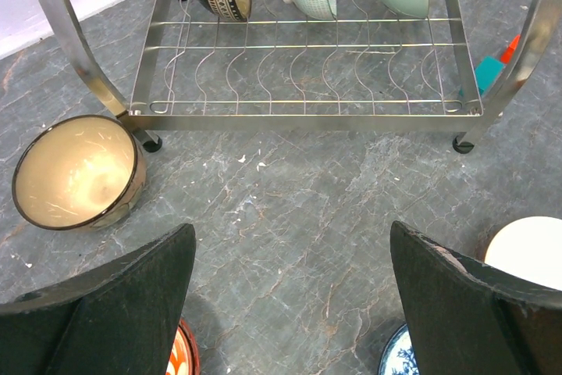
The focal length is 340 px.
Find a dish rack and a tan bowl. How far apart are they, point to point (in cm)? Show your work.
Dish rack: at (364, 72), depth ~ 44.7 cm
Tan bowl: at (80, 172), depth ~ 39.0 cm
Offset across the image ~ 36.9 cm
Depth offset = 44.7 - 39.0 = 5.7 cm
Total distance = sqrt(offset across the image**2 + depth offset**2) = sqrt(36.9**2 + 5.7**2) = 37.3 cm
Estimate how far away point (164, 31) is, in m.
0.49
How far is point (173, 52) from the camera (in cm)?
47.8
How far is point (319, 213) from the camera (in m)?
0.38
